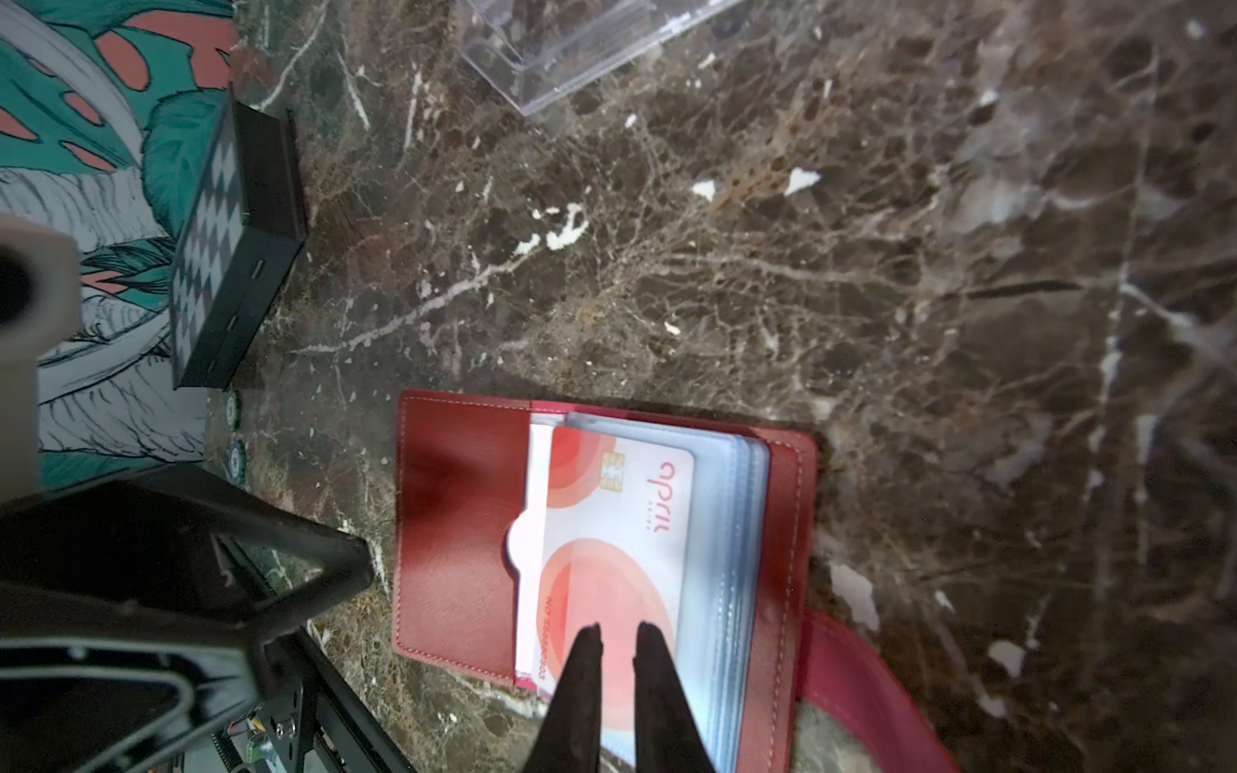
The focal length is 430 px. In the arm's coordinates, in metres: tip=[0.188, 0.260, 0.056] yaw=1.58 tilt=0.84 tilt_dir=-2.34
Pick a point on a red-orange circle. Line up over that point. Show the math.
Red-orange circle: pixel (604, 587)
Going straight down, the gripper lands at: (685, 602)
Gap right in the image ≈ -0.029 m
Gap up in the image ≈ -0.001 m
Image right, in the arm's axes = (cos(yaw), sin(yaw)) = (cos(1.58), sin(1.58)) = (-0.009, 1.000)
Image up, in the arm's axes = (-sin(yaw), cos(yaw)) = (-1.000, -0.009)
Move = gap right · image right + gap up · image up = -0.029 · (-0.009, 1.000) + (-0.001) · (-1.000, -0.009) = (0.001, -0.029) m
Goal = tip + move = (0.188, 0.260) + (0.001, -0.029) = (0.189, 0.231) m
Distance to move = √(0.001² + (-0.029)²) = 0.029 m
Already lined up (within 0.02 m)? 0.029 ≥ 0.02, so no
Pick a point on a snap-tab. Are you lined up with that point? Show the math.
Snap-tab: pixel (864, 683)
Going straight down, the gripper lands at: (685, 602)
Gap right in the image ≈ 0.042 m
Gap up in the image ≈ -0.009 m
Image right, in the arm's axes = (cos(yaw), sin(yaw)) = (cos(1.58), sin(1.58)) = (-0.009, 1.000)
Image up, in the arm's axes = (-sin(yaw), cos(yaw)) = (-1.000, -0.009)
Move = gap right · image right + gap up · image up = 0.042 · (-0.009, 1.000) + (-0.009) · (-1.000, -0.009) = (0.009, 0.042) m
Goal = tip + move = (0.188, 0.260) + (0.009, 0.042) = (0.197, 0.302) m
Distance to move = √(0.009² + 0.042²) = 0.043 m
Lined up (within 0.02 m)? 0.043 ≥ 0.02, so no
